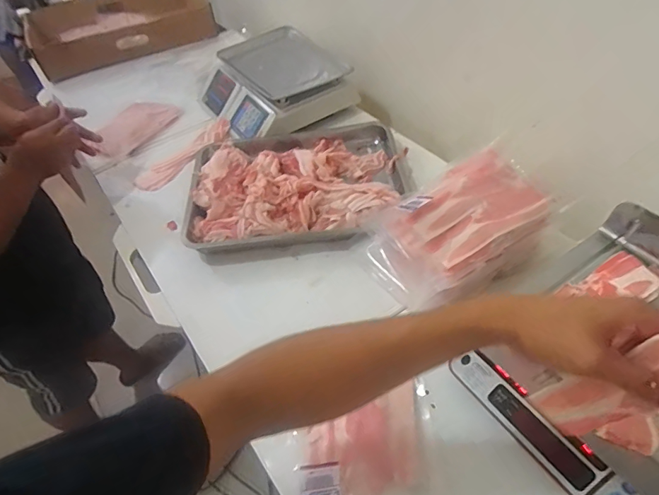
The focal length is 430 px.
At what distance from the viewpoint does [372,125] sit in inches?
39.36

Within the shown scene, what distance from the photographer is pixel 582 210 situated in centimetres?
76.3

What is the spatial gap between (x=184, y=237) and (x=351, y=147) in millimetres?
437

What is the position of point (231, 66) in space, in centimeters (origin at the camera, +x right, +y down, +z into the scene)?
(-26.1, -48.3, 113.6)

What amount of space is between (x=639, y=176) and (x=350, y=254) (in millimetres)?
495

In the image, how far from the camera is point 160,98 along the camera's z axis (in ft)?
4.038

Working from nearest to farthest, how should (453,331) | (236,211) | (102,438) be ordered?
(102,438) < (453,331) < (236,211)

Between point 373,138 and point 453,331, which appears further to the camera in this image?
point 373,138

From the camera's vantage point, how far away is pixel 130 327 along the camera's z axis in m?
1.837

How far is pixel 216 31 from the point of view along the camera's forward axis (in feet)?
5.186

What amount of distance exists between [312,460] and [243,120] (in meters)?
0.803

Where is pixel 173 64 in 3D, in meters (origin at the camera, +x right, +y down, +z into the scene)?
(-0.498, -0.584, 1.361)

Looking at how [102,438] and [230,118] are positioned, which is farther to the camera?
[230,118]

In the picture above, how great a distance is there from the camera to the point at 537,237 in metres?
0.688

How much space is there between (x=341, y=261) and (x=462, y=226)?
0.219 meters

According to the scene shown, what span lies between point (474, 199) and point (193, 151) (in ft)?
2.239

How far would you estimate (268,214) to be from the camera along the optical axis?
2.651 ft

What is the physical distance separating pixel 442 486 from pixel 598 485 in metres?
0.171

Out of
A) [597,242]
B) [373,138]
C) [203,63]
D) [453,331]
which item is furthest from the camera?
[203,63]

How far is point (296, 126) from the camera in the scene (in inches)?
40.50

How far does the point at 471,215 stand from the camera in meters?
0.673

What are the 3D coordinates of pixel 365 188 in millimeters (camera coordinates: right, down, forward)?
(72, -117, 849)
